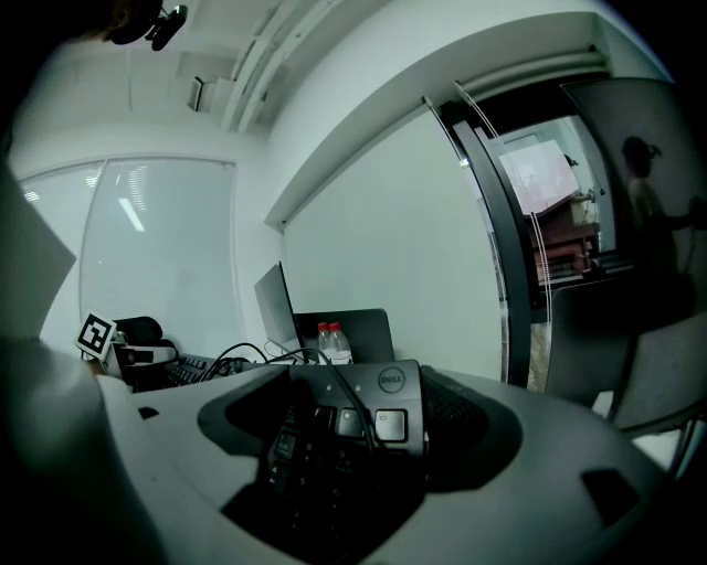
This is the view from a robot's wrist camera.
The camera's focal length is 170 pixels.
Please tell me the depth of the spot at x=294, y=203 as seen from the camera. ~105.7 cm.
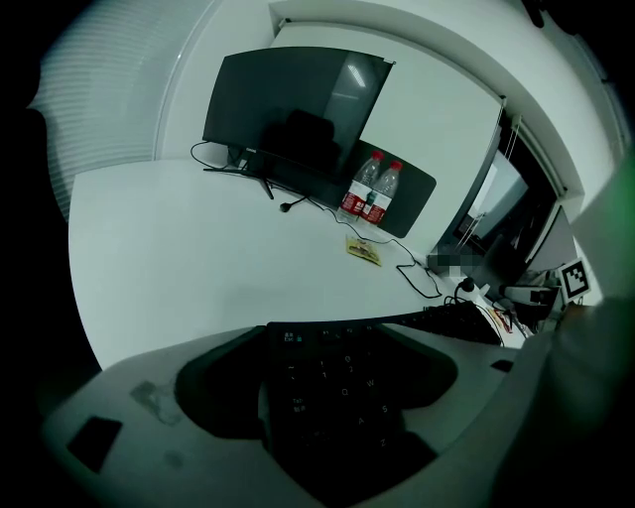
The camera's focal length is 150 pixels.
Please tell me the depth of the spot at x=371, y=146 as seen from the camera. ~38.5 cm.
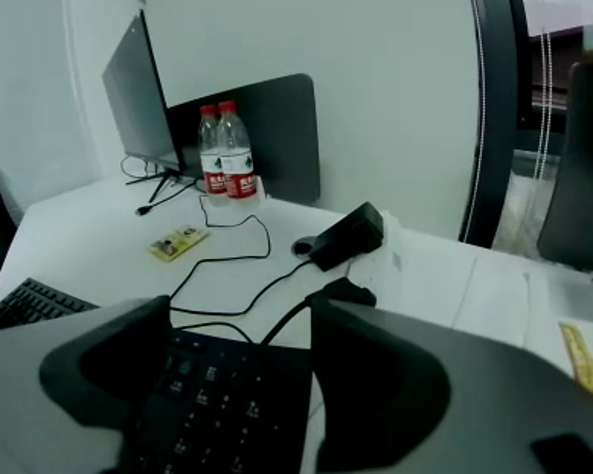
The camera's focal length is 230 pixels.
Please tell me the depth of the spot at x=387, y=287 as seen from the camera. ~20.7 cm.
